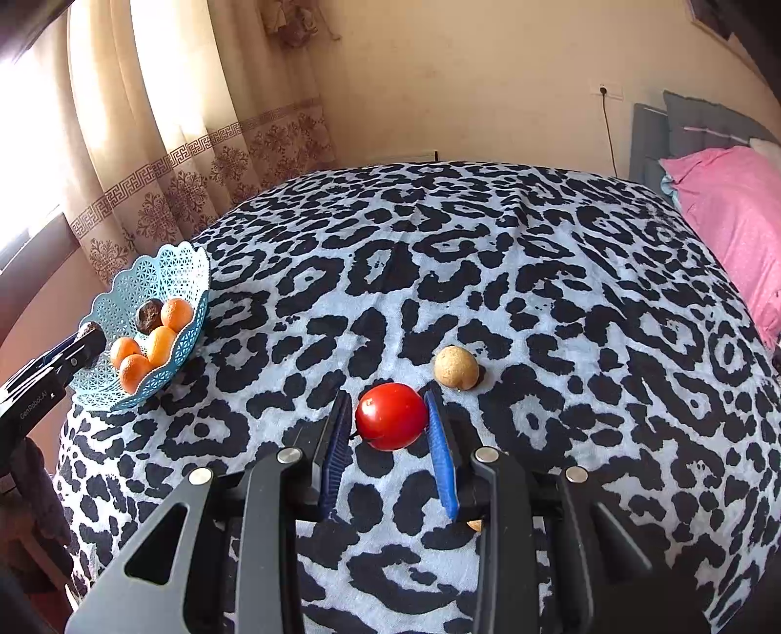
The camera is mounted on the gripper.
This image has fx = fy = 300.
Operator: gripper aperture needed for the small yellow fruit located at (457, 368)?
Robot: 0.028 m
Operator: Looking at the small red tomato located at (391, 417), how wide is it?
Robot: 0.027 m
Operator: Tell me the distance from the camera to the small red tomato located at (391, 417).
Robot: 0.106 m
